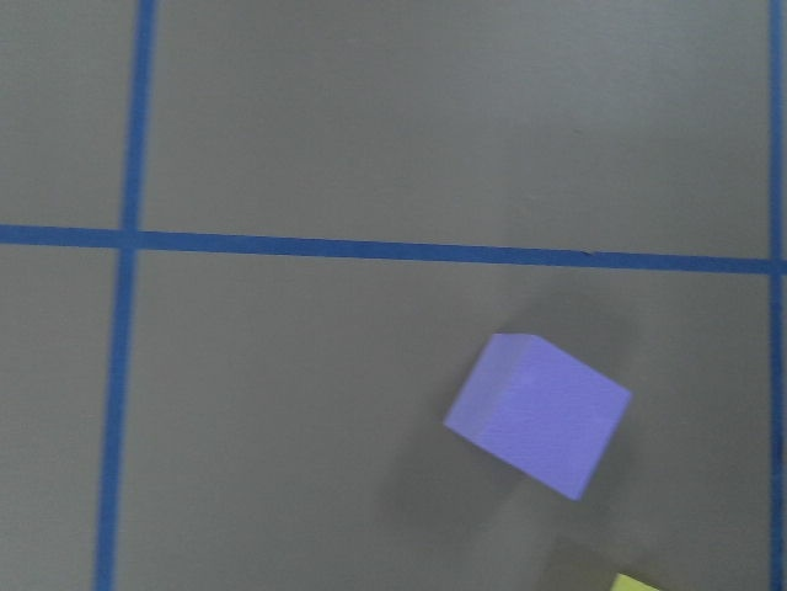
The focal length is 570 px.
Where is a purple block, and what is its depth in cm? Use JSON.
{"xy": [534, 406], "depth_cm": 27.6}
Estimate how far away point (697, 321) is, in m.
0.362
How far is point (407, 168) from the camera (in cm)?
33.6
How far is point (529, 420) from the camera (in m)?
0.276
